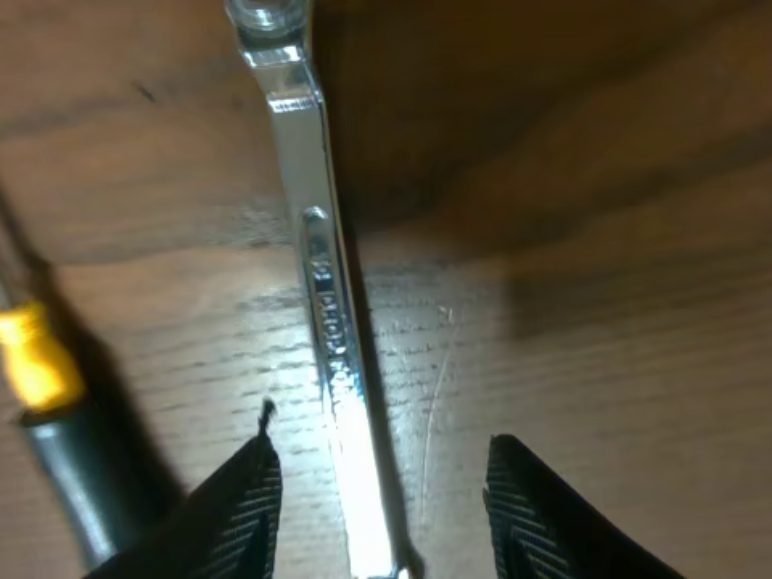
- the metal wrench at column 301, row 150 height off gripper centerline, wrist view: 5.3 centimeters up.
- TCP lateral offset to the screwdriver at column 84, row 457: 6.7 centimeters left.
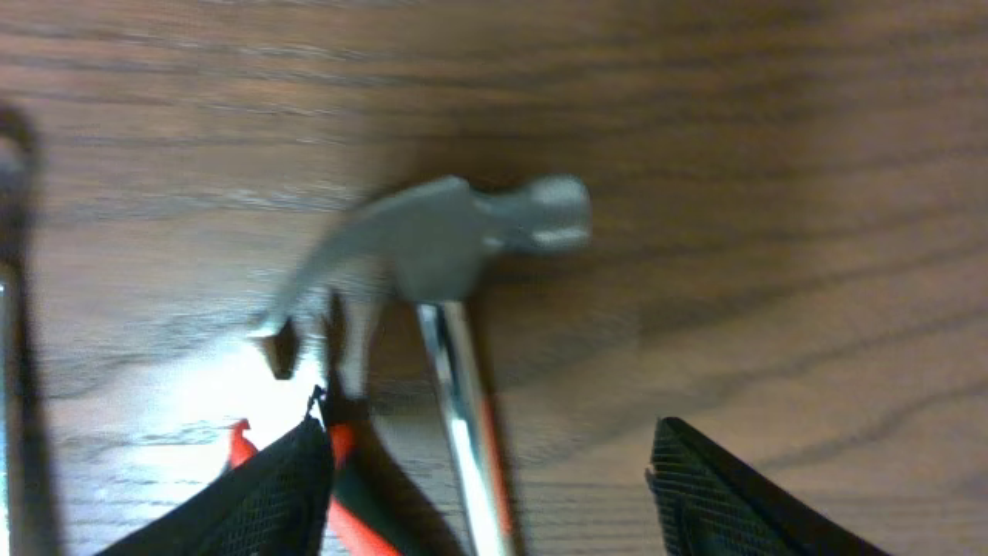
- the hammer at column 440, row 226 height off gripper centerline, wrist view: 3.6 centimeters up.
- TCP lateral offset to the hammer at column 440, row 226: 1.1 centimeters left.
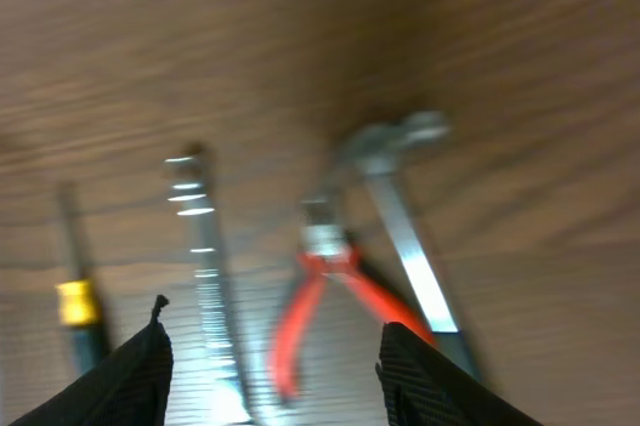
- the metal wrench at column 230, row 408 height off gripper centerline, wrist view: 11.5 centimeters down.
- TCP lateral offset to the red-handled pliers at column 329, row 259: 2.8 centimeters right.
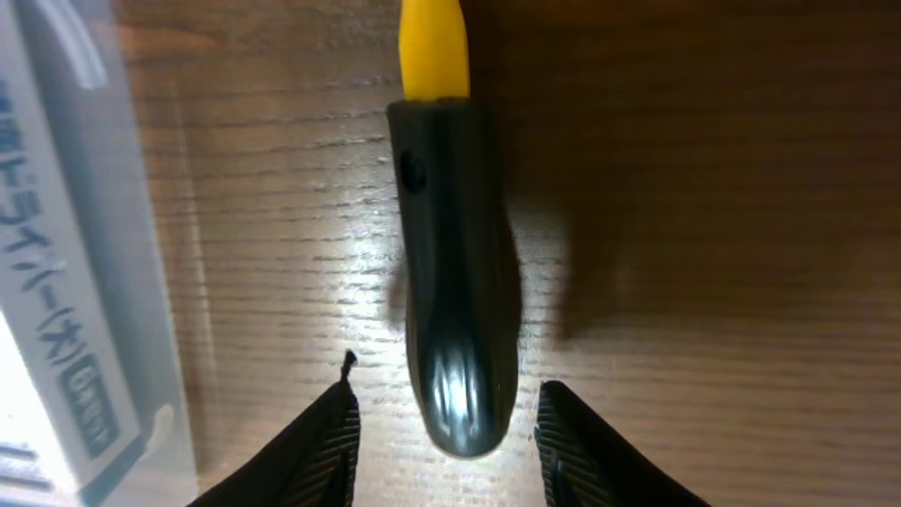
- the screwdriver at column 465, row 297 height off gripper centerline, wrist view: 2.9 centimeters up.
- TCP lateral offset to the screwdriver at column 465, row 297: 0.4 centimeters right.
